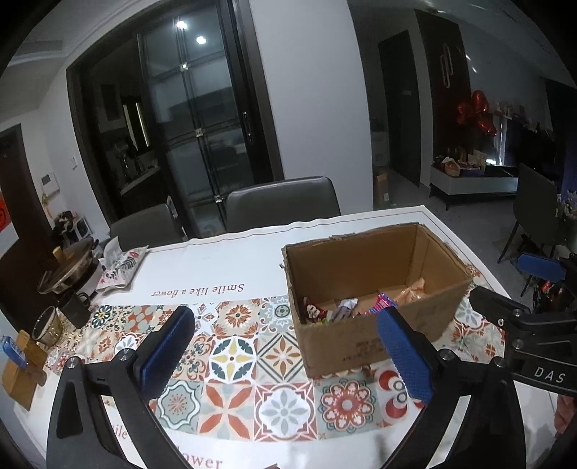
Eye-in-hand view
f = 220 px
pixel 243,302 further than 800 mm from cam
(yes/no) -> No.
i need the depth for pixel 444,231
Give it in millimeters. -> 523 mm.
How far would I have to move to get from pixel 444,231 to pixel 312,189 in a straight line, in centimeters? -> 43.9 cm.
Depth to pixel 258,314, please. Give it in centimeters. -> 42.3 cm.
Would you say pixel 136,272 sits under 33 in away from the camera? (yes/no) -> Yes.
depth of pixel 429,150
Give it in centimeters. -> 201.2 cm.
